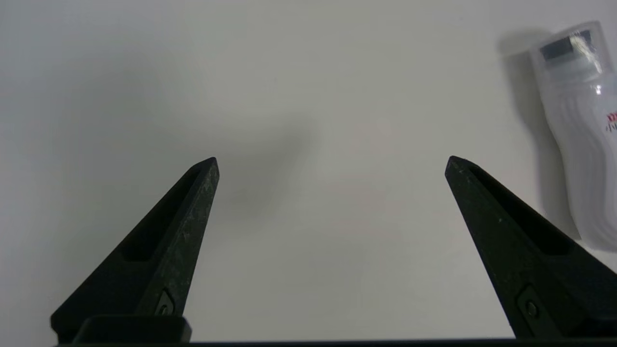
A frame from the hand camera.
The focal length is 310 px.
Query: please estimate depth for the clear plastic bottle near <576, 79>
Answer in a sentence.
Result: The camera is 202 millimetres from the clear plastic bottle near <576, 79>.
